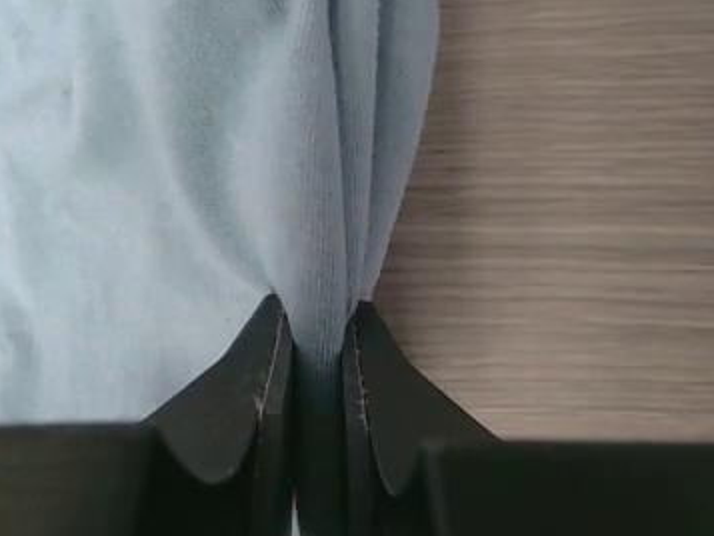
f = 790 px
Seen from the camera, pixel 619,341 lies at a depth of 22.1 cm.
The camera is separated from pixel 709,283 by 21.5 cm.
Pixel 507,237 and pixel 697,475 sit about 18.8 cm from each other.
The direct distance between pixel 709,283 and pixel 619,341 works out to 2.9 cm.
